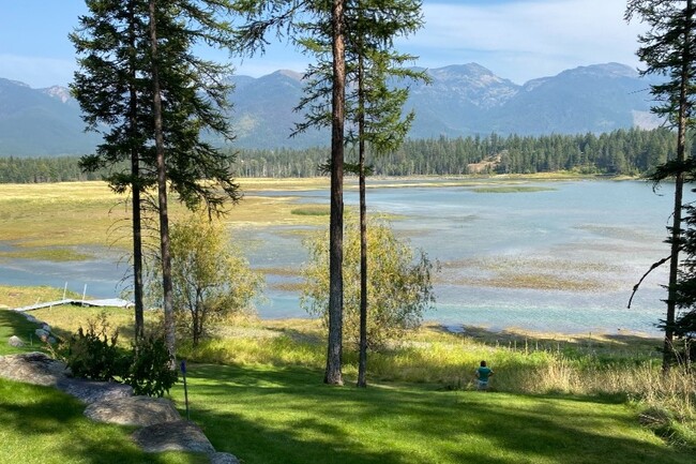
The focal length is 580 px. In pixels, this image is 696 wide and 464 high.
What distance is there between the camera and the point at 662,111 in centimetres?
2067

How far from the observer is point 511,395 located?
46.6 feet

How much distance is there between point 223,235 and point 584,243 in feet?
159

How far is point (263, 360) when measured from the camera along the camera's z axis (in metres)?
26.1

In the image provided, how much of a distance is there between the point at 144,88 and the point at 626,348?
27999mm

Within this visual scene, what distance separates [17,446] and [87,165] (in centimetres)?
1289

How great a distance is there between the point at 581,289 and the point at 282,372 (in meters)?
31.3

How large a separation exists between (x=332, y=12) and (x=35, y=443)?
12.8 m

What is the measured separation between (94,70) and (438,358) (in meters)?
18.2

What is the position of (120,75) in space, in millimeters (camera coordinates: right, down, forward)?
(-7286, -5006, 18422)

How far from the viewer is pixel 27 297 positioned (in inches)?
1515

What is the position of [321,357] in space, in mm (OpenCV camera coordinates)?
(-1208, 5767, 26484)

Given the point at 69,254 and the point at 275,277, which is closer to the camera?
the point at 275,277

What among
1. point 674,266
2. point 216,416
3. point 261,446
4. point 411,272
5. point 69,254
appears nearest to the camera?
point 261,446

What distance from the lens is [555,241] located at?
218 feet

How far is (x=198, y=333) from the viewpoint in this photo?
2820 cm

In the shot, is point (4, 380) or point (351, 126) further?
point (351, 126)

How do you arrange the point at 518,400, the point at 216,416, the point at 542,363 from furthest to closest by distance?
the point at 542,363
the point at 518,400
the point at 216,416

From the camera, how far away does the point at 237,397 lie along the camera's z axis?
46.0 ft

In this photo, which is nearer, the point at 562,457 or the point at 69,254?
the point at 562,457

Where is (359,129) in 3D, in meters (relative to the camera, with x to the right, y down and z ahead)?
(0.37, -3.43, 19.17)

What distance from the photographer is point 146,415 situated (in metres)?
9.62

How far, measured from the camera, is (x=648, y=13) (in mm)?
19516
